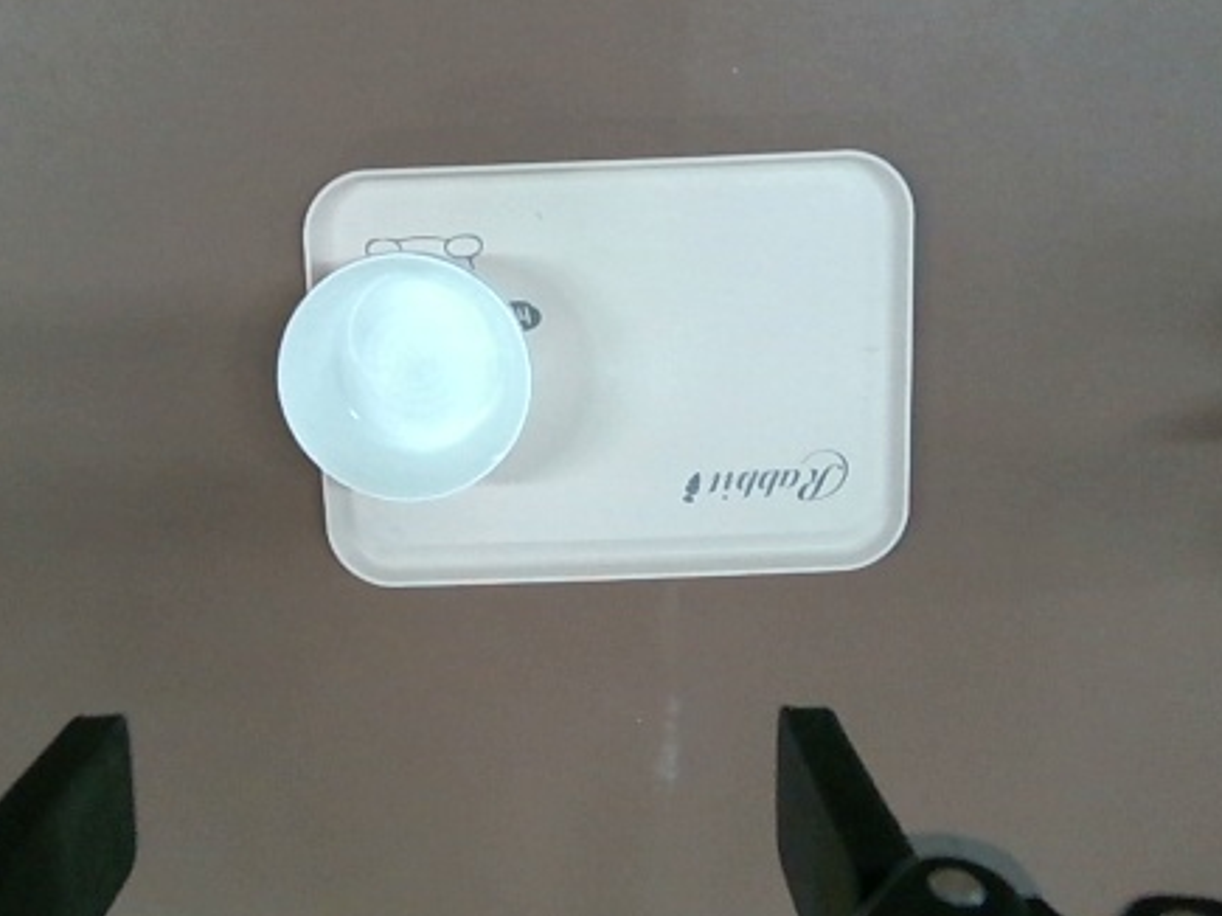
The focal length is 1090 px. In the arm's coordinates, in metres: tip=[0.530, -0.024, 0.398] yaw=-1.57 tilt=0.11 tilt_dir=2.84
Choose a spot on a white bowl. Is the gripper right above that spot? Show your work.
White bowl: pixel (403, 369)
Going straight down, the gripper lands at: (533, 289)
Error right in the image ~ -0.066 m
Error up in the image ~ -0.037 m
Image right, in the arm's axes = (cos(yaw), sin(yaw)) = (cos(-1.57), sin(-1.57)) = (0.001, -1.000)
Image up, in the arm's axes = (-sin(yaw), cos(yaw)) = (1.000, 0.001)
Move = error right * image right + error up * image up = -0.066 * (0.001, -1.000) + (-0.037) * (1.000, 0.001) = (-0.037, 0.066) m
Goal = tip + move = (0.530, -0.024) + (-0.037, 0.066) = (0.493, 0.042) m
Distance to move = sqrt((-0.037)**2 + 0.066**2) = 0.076 m
Lined up (within 0.02 m)? 0.076 >= 0.02, so no
